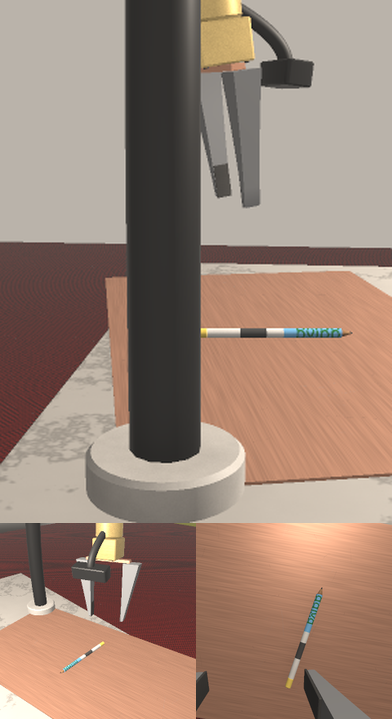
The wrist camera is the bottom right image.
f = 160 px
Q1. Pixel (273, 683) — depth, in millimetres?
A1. About 224 millimetres from the camera.

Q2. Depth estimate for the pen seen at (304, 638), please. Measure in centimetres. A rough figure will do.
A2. It's roughly 22 centimetres from the lens.

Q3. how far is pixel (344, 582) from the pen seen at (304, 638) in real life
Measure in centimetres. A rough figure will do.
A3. roughly 10 centimetres

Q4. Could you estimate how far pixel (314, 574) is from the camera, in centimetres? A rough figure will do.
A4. The camera is 23 centimetres from pixel (314, 574).

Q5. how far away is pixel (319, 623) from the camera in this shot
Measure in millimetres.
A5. It's 233 millimetres away.

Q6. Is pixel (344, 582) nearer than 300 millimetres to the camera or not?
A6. Yes

